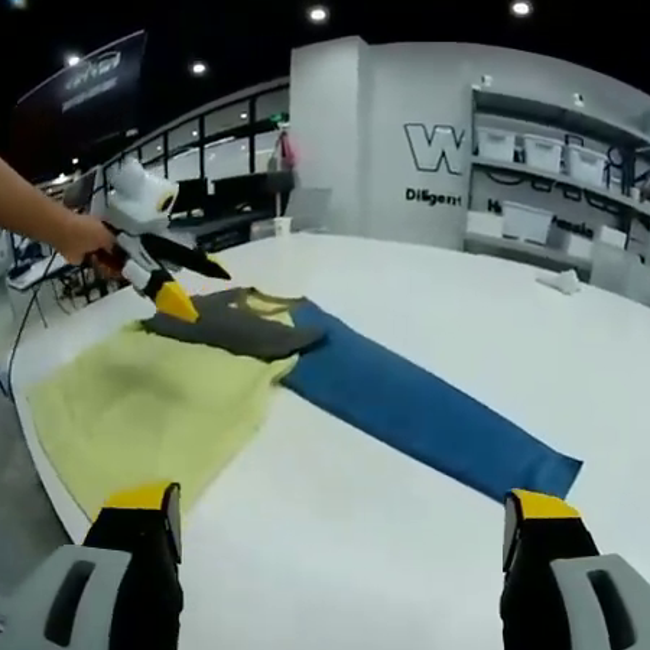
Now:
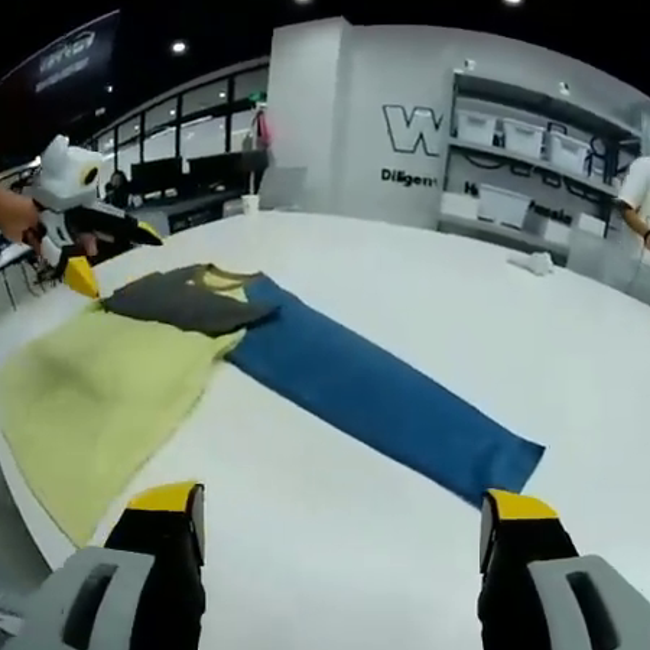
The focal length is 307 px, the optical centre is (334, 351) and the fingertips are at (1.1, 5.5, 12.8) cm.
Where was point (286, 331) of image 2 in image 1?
[337, 356]
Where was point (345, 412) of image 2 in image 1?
[400, 433]
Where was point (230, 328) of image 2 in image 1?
[284, 354]
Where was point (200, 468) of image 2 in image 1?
[254, 487]
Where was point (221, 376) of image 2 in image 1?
[280, 400]
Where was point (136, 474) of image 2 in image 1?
[201, 492]
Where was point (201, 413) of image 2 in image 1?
[263, 437]
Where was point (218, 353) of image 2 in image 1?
[274, 377]
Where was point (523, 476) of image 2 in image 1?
[563, 489]
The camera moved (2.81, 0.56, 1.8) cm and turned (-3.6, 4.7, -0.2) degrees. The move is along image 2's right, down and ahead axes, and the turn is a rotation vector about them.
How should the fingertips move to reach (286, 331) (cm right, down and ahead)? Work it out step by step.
In image 1: (337, 356)
Lens distortion: small
Corrected for the turn = (337, 356) rotated by (3.6, -4.7, 0.2) degrees = (312, 337)
Shift in x = 312 - 286 = 26 px
Pixels from centre = 312 - 334 = -22 px
Depth = (focal length × move right - pixels from centre × move ahead) / shift = (307 × 2.81 - (-22) × 1.8) / 26 = (862.67 - (-39.6)) / 26 = 902.27 / 26 = 34.7 cm
Right of the camera = (x - centre x) × depth / focal length = (286 - 334) × 34.7 / 307 = -5.4 cm
Down from the camera = (y - centre y) × depth / focal length = (331 - 351) × 34.7 / 307 = -2.3 cm
From the fingertips = (right, down, depth) - fingertips = (-5.4, -2.3, 34.7) - (1.1, 5.5, 12.8) = (-6.5, -7.8, 21.9) cm
Between the fingers? no
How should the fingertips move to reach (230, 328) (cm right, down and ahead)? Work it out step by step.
In image 1: (284, 354)
Lens distortion: too large to triangulate
Estimated depth ≈ 34.1 cm
Right of the camera ≈ -12.1 cm
Down from the camera ≈ -2.7 cm
From the fingertips = (right, down, depth) - fingertips = (-12.1, -2.7, 34.1) - (1.1, 5.5, 12.8) = (-13.2, -8.2, 21.3) cm
Between the fingers? no
